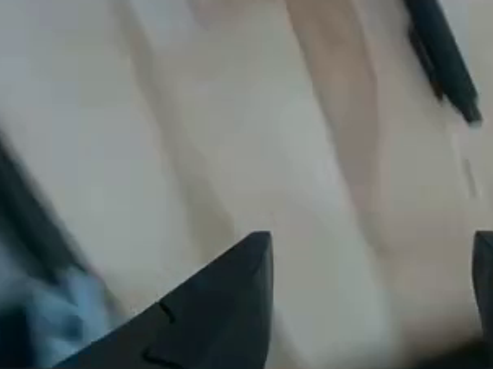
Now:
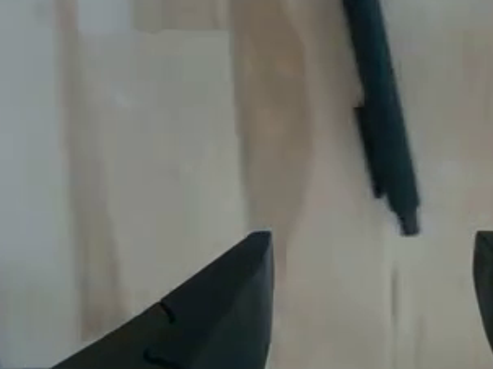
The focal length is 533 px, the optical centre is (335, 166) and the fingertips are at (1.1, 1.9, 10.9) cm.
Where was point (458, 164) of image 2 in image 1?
out of view
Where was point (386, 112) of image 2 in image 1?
[434, 29]
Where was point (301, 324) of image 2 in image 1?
[397, 225]
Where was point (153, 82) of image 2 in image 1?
[228, 66]
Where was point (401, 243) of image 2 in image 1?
[465, 132]
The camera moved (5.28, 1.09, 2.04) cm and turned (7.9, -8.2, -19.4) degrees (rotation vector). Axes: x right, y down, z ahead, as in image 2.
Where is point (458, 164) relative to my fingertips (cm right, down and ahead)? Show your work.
In image 1: out of view, so can't triangulate
Estimated depth ≈ 16.2 cm
Right of the camera = (x - centre x) * depth / focal length = (458 - 335) * 16.2 / 533 = 3.7 cm
Down from the camera = (y - centre y) * depth / focal length = (164 - 166) * 16.2 / 533 = -0.1 cm
From the fingertips = (right, down, depth) - fingertips = (3.7, -0.1, 16.2) - (1.1, 1.9, 10.9) = (2.6, -2.0, 5.3) cm
Would the fingertips close on that exact spot? no
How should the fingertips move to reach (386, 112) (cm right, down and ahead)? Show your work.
In image 1: (434, 29)
Lens distortion: small
Corrected for the turn = (434, 29) rotated by (-7.9, 8.2, 19.4) degrees = (540, 154)
Parallax in x = 540 - 386 = 154 px
Pixels from centre = 540 - 335 = 205 px
Depth = (focal length * move right - pixels from centre * move ahead) / parallax = (533 * 5.28 - 205 * 2.04) / 154 = (2814.24 - 418.2) / 154 = 2396.04 / 154 = 15.6 cm
Right of the camera = (x - centre x) * depth / focal length = (386 - 335) * 15.6 / 533 = 1.5 cm
Down from the camera = (y - centre y) * depth / focal length = (112 - 166) * 15.6 / 533 = -1.6 cm
From the fingertips = (right, down, depth) - fingertips = (1.5, -1.6, 15.6) - (1.1, 1.9, 10.9) = (0.4, -3.5, 4.7) cm
Would the fingertips close on that exact spot? no
